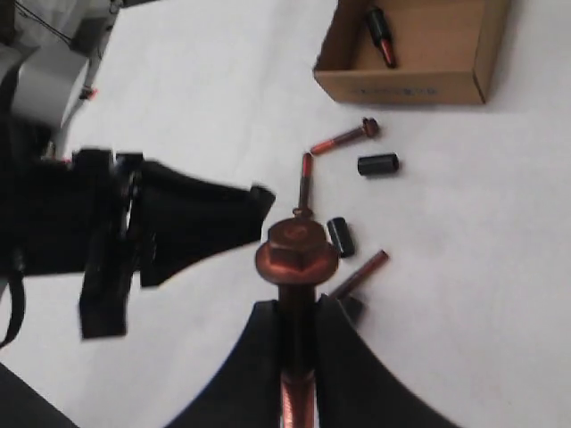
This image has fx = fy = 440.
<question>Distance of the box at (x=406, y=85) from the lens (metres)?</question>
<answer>Approximately 0.354 metres</answer>
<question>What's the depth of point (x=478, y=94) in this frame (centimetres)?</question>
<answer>Approximately 33.7 centimetres</answer>
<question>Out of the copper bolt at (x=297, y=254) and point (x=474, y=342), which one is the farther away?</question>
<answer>Point (x=474, y=342)</answer>
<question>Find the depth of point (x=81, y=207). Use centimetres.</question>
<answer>Approximately 21.9 centimetres</answer>
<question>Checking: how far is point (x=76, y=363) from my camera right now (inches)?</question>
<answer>Approximately 20.7 inches</answer>
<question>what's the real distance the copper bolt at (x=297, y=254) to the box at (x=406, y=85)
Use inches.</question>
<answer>Approximately 11.7 inches</answer>
